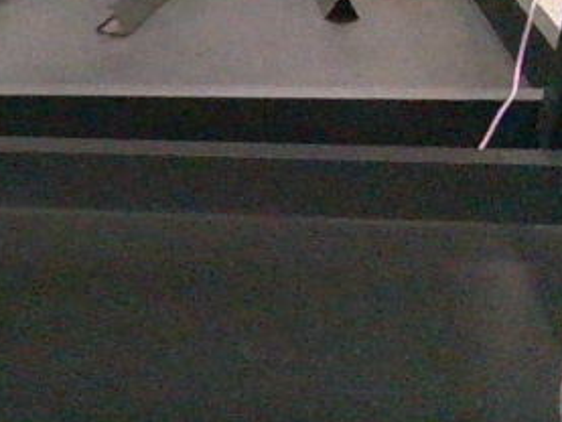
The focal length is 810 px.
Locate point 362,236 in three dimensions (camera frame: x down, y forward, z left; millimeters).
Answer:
(24, 807, -76)

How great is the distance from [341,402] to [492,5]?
2.550ft

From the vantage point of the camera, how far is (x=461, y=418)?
0.625 m

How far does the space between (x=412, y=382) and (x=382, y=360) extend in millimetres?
31

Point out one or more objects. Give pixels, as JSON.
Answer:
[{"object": "raised shelf", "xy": [183, 47]}]

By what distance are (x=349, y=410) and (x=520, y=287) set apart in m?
0.228

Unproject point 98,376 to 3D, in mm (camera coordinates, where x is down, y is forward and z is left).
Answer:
(131, 631, 145)

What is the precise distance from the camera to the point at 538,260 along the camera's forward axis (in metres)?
0.795

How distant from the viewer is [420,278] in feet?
2.499

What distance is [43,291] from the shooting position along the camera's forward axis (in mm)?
706

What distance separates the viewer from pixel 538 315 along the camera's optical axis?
0.734 metres

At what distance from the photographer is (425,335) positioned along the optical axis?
70.0 cm

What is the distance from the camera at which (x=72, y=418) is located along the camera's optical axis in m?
0.595

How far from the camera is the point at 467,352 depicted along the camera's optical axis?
68.9cm
